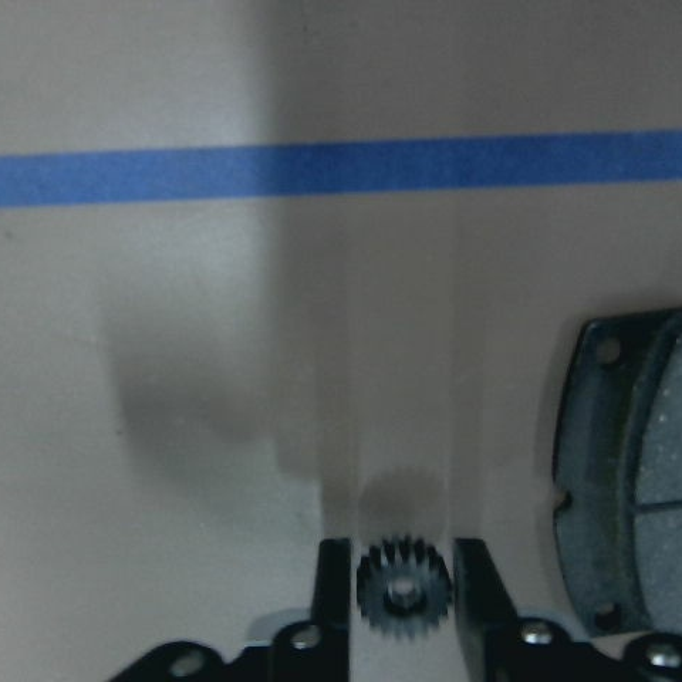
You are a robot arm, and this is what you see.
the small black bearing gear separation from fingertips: 1.2 centimetres.
